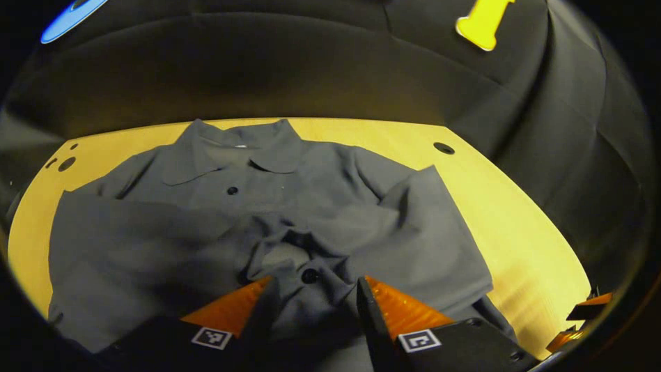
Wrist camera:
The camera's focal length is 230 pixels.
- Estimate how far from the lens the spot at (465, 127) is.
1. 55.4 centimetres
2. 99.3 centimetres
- 1.
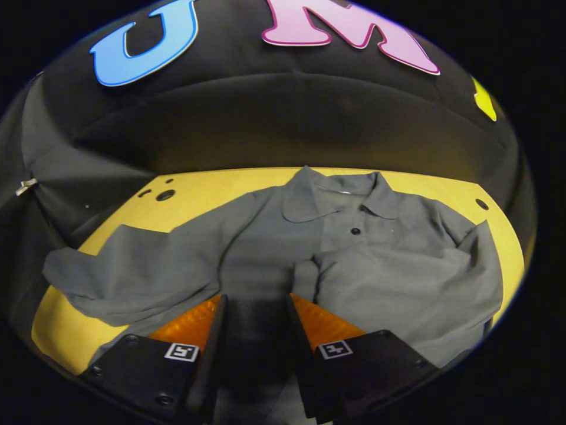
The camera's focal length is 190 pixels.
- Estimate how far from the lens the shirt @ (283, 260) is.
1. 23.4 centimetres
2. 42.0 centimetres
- 1.
